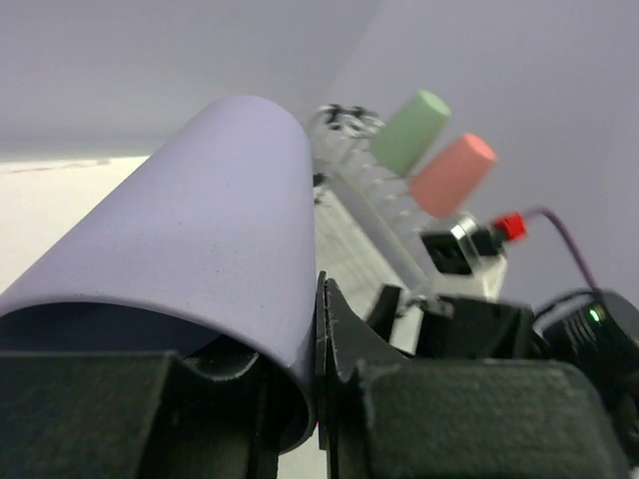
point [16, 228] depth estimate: 47.9 centimetres
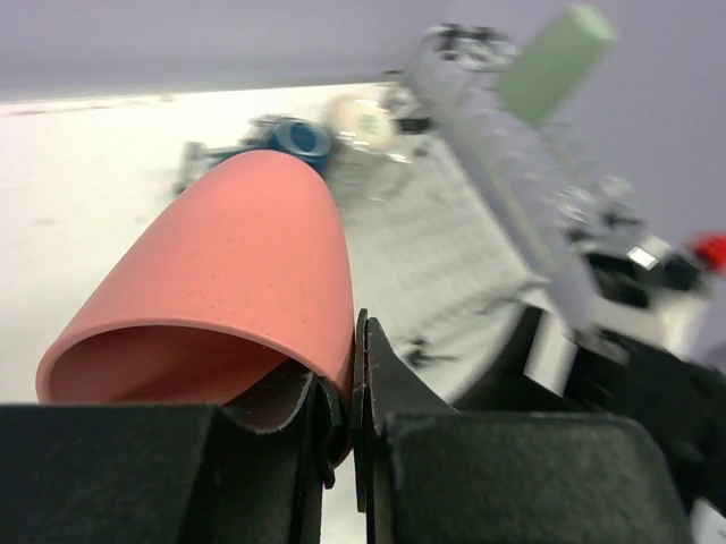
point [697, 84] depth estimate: 55.8 centimetres
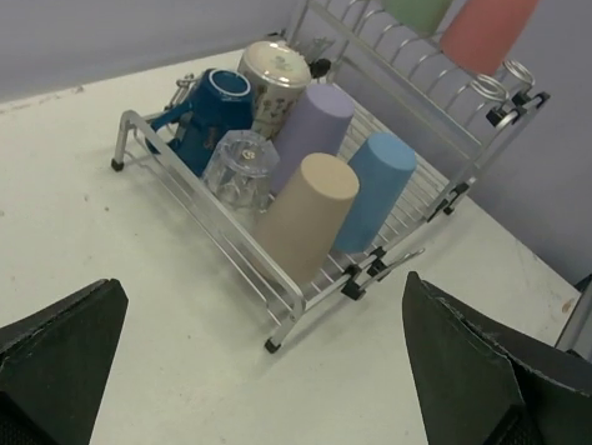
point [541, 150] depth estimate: 78.9 centimetres
